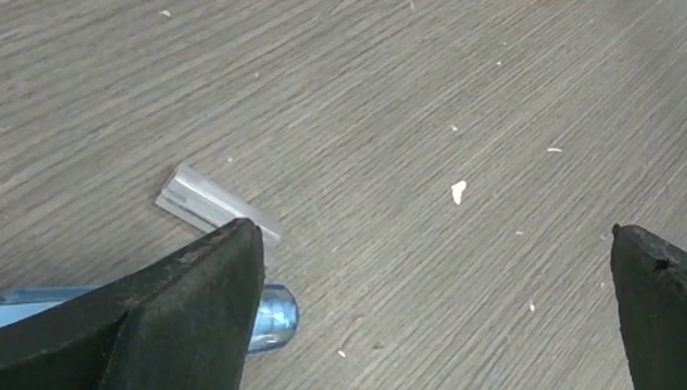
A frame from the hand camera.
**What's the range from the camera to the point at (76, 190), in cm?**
20.3 centimeters

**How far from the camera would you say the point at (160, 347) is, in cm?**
10.1 centimeters

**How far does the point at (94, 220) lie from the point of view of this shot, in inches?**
8.0 inches

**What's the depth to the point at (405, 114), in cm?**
26.2 centimeters

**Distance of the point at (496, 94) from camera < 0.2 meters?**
no

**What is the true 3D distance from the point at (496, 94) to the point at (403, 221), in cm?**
8.0 centimeters

